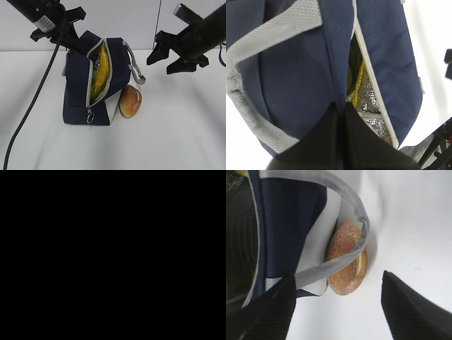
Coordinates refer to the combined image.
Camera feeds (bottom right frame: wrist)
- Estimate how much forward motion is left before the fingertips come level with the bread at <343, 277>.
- 4.1 inches
